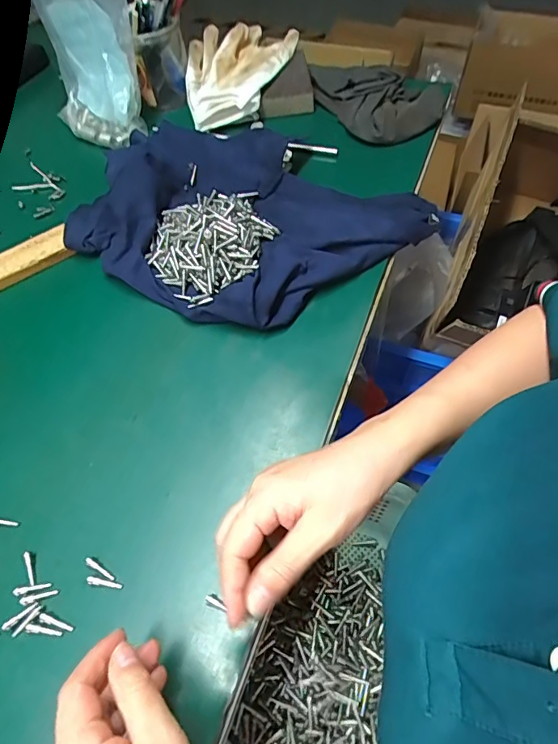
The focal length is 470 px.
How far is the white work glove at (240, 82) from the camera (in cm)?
59.6
